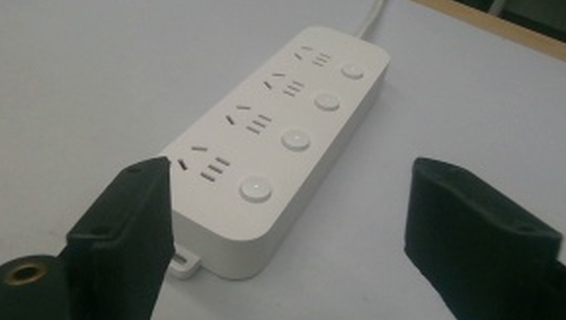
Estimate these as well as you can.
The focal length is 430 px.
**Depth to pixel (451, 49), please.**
Around 39.6 centimeters.

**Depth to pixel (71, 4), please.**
Around 34.8 centimeters.

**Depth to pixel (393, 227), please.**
Around 23.6 centimeters.

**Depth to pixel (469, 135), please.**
Around 30.8 centimeters.

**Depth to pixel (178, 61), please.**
Around 31.5 centimeters.

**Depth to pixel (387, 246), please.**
Around 22.6 centimeters.

